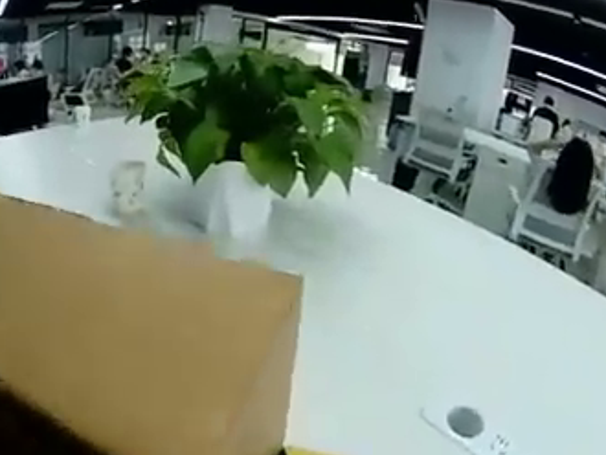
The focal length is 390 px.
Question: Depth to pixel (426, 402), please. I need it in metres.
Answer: It's about 0.348 m away.

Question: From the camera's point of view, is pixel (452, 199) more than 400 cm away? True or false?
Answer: false

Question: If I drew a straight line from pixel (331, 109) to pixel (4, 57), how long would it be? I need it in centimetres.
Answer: Somewhere around 650.7 cm.

